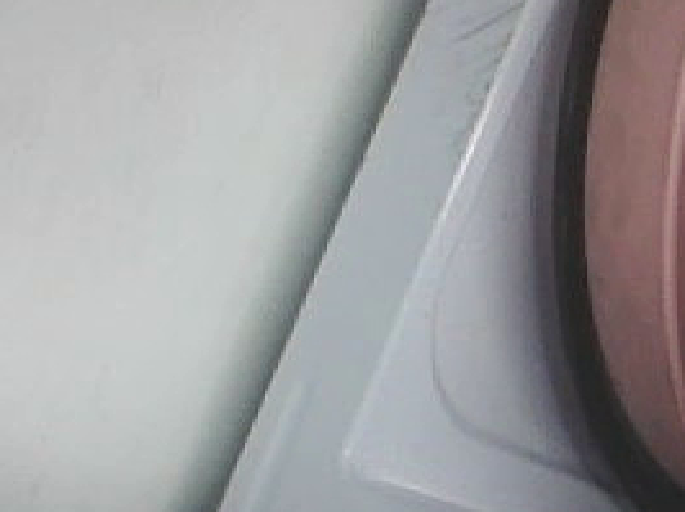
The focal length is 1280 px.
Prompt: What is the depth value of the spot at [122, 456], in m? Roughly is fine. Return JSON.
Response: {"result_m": 0.27}

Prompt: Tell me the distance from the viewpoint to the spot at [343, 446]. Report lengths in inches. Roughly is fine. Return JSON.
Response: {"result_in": 10}

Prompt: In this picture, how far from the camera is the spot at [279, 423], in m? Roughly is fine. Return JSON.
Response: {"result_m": 0.27}

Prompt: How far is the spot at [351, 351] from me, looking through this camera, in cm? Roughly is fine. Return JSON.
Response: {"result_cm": 26}

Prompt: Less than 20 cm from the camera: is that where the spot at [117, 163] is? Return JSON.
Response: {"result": false}

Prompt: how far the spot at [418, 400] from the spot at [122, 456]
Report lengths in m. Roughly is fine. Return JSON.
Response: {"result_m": 0.07}

